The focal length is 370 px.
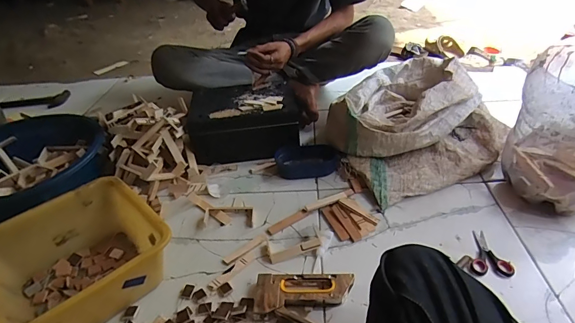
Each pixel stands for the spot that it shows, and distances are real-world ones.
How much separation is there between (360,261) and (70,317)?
486mm

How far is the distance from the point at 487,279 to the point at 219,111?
27.07 inches

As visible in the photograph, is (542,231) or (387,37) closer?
(542,231)

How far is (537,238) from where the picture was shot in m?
0.72

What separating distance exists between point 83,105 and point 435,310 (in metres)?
1.42

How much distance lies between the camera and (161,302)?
2.199ft

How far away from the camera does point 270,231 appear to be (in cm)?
79.0

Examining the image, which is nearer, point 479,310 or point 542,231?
point 479,310

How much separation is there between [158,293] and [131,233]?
0.507ft

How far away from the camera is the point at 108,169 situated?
990 mm

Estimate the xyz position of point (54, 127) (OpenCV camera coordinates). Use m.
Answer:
(-0.596, -0.086, 0.989)

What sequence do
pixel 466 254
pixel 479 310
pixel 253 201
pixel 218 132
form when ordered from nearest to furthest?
pixel 479 310
pixel 466 254
pixel 253 201
pixel 218 132

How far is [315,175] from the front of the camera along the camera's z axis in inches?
36.27

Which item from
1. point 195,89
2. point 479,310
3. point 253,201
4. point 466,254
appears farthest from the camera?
point 195,89

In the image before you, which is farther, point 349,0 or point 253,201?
point 349,0

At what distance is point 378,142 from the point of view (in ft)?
2.78

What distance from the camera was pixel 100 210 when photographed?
779mm

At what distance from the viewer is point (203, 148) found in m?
0.97

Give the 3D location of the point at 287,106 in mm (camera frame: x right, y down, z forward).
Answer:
(0, -140, 953)

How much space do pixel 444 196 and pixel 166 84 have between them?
2.651ft

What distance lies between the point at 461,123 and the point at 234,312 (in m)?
0.69

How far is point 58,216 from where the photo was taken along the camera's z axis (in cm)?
74.3

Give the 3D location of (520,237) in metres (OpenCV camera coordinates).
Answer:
(0.468, 0.152, 0.726)
